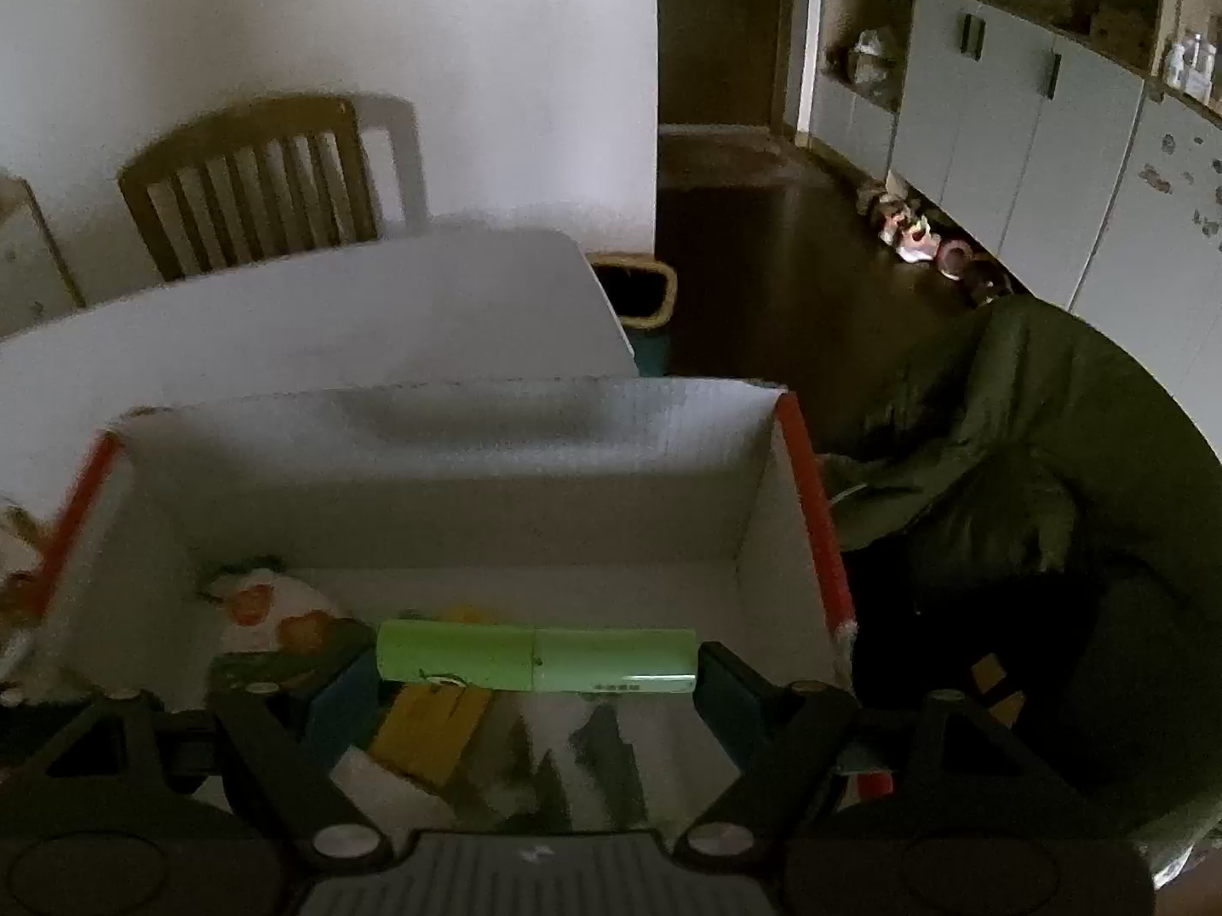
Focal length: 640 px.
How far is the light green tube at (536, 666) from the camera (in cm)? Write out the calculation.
Real size ≈ 1.4 cm
Opposite edges: (535, 692), (538, 628)
Size in the image = √((538 - 535)² + (692 - 628)²) = 64 px
Distance from the camera = focal length × real size / size in the image = 640 × 1.4 / 64 = 14.0 cm
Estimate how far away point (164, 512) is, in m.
0.265
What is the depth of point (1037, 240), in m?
1.248
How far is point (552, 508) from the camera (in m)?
0.264
